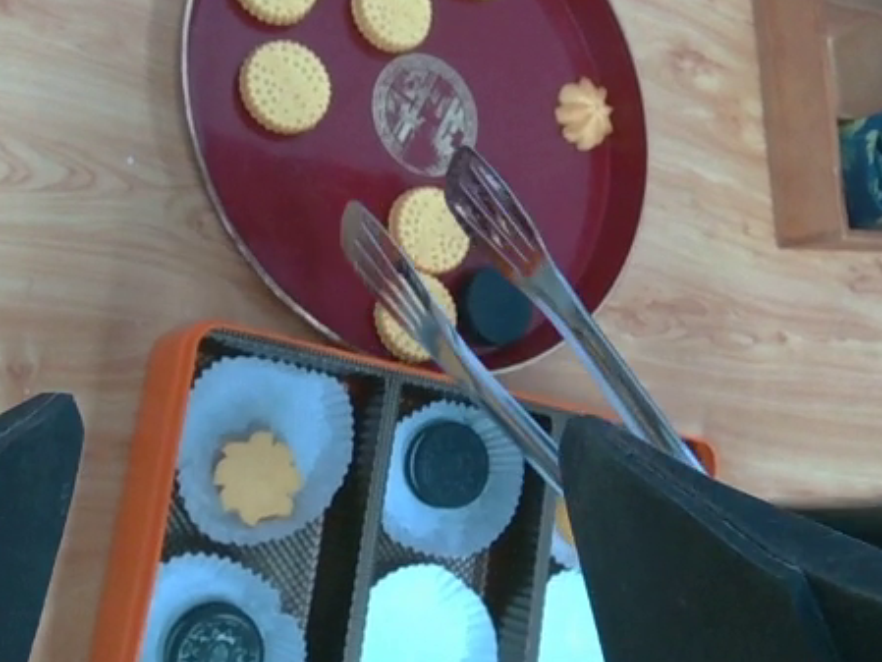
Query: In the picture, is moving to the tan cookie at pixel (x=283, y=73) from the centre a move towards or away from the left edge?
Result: towards
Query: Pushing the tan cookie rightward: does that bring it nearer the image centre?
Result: yes
